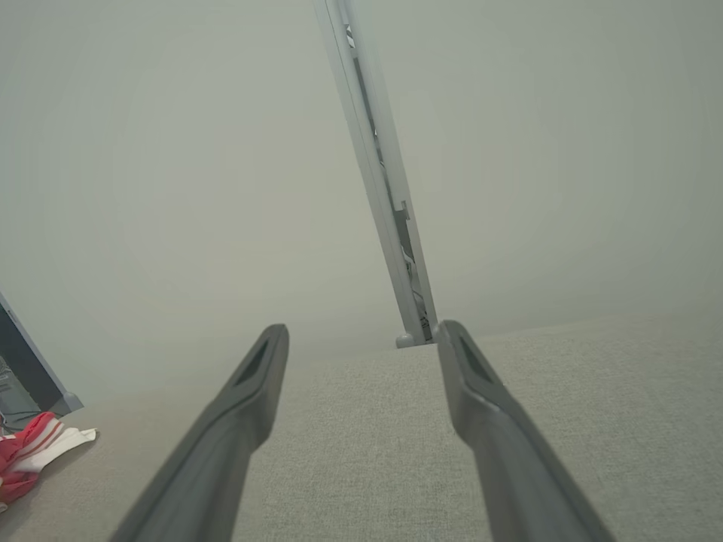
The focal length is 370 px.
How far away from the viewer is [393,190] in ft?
2.169

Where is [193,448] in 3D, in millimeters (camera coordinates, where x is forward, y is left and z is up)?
(65, 31, -32)

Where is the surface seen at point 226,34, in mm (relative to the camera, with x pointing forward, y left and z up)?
(616, 216, 377)

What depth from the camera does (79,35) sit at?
0.650 meters

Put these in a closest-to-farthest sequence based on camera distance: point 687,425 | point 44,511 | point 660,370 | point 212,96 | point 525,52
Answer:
point 687,425 → point 660,370 → point 44,511 → point 525,52 → point 212,96

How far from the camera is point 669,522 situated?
7.23 inches

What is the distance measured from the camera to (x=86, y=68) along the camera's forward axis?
2.191 ft

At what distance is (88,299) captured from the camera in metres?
0.845

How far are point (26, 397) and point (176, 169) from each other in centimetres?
142.8

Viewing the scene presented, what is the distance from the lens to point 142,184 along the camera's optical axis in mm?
726

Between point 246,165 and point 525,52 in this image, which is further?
point 246,165

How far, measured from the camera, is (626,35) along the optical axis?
1.733 feet

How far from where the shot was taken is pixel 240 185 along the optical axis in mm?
695

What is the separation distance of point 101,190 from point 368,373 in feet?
2.224

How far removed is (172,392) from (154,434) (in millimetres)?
112

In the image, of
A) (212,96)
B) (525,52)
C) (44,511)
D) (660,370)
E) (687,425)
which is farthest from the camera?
(212,96)

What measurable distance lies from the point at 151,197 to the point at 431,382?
0.654 metres

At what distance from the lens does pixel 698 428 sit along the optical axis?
233mm

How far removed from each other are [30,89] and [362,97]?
2.061 ft

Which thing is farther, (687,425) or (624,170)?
(624,170)

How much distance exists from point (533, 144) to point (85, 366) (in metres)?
1.121

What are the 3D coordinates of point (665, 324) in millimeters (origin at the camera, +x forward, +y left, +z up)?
(357, -296, -52)
